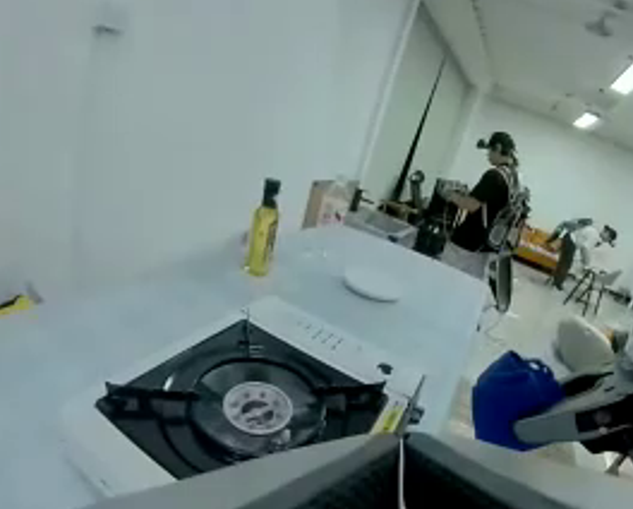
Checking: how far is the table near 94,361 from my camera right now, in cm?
approximately 45.9 cm
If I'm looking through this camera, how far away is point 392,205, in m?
approximately 3.827 m
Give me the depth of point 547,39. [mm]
approximately 2800 mm
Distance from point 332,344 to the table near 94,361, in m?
approximately 0.321 m
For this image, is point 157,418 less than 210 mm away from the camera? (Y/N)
N
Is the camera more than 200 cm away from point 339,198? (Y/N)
N
